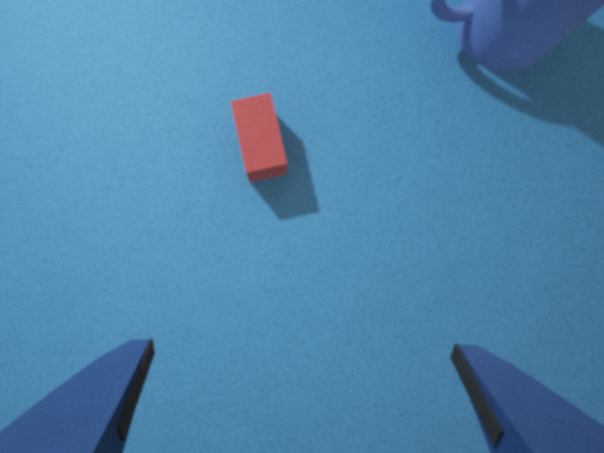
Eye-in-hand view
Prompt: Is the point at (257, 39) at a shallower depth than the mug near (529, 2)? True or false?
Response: False

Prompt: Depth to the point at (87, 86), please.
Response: 12.1 inches

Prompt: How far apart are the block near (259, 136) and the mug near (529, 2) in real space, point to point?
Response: 7.2 inches

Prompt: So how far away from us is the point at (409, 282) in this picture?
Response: 11.9 inches

